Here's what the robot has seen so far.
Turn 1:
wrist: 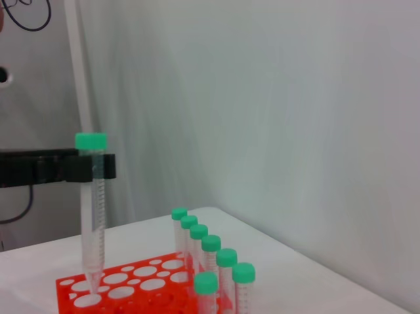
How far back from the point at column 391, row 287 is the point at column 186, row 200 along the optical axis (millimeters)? Looks like 491 millimeters.
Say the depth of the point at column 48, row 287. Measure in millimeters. It's about 552 millimeters away.
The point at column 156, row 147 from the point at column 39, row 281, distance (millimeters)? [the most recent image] 582 millimeters
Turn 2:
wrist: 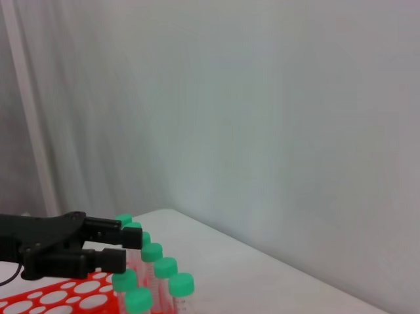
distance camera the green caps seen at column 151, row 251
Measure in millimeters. 380 millimeters.
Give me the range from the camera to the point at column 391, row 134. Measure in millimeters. Maybe 408 millimeters.
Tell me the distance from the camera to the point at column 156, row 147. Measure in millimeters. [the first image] 1106 millimeters or so.
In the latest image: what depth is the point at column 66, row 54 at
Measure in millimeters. About 1162 millimeters from the camera.
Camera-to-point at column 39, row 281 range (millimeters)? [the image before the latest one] Estimated at 569 millimeters.
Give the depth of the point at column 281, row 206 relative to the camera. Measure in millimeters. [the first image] The camera is 674 millimeters from the point at column 281, row 206.
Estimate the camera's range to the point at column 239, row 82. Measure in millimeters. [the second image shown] Roughly 578 millimeters.
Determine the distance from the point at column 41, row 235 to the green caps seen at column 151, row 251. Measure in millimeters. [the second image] Around 104 millimeters, point to point.
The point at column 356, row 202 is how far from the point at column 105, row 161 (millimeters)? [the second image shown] ~781 millimeters
